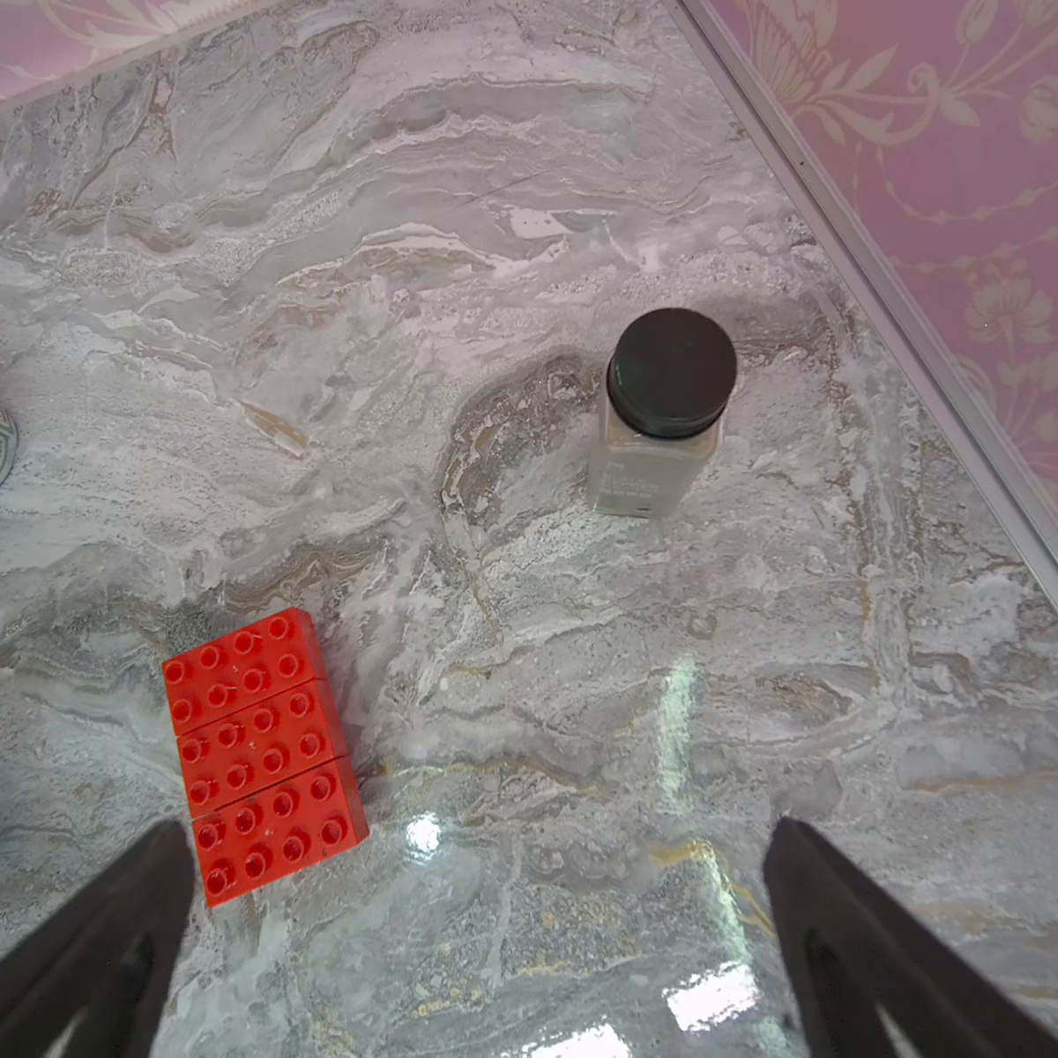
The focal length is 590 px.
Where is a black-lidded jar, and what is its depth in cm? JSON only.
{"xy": [675, 361], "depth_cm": 20.6}
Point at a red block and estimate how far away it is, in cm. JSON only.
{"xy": [287, 828], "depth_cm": 24.0}
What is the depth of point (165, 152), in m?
0.399
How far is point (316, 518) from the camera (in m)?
0.317
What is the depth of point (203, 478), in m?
0.330
